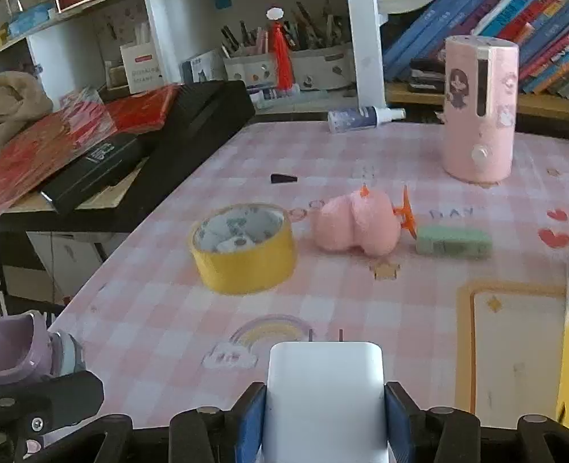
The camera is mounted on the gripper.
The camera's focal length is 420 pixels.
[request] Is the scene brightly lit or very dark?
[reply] The scene is fairly brightly lit.
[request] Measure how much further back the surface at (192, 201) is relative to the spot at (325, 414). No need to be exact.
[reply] 41 cm
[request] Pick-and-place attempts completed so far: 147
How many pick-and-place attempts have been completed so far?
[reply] So far, 147 attempts have been completed.
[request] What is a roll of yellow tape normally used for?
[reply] It is normally used for sticking, sealing or marking things.
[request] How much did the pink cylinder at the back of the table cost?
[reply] Can't tell from the photo.
